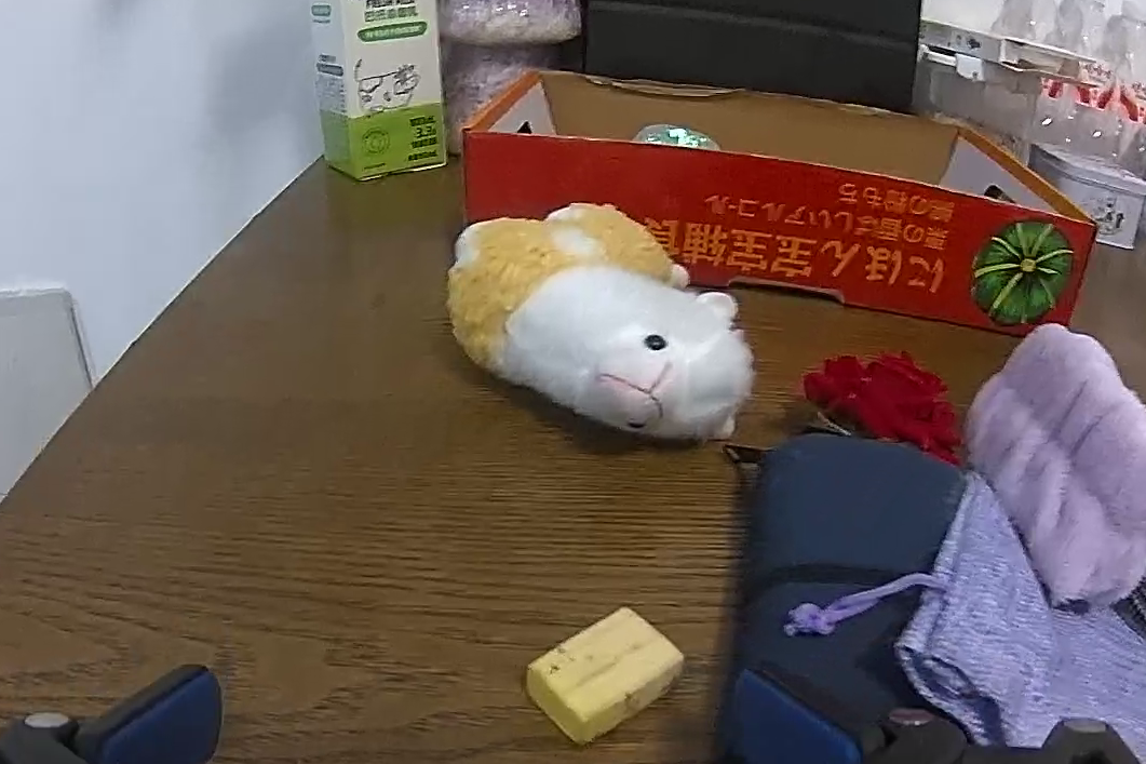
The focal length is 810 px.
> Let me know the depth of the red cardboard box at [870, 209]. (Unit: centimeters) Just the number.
33
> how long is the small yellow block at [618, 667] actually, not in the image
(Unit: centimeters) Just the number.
3
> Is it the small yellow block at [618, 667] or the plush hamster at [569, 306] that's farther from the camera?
plush hamster
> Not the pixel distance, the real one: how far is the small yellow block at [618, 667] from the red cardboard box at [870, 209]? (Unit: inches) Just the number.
11
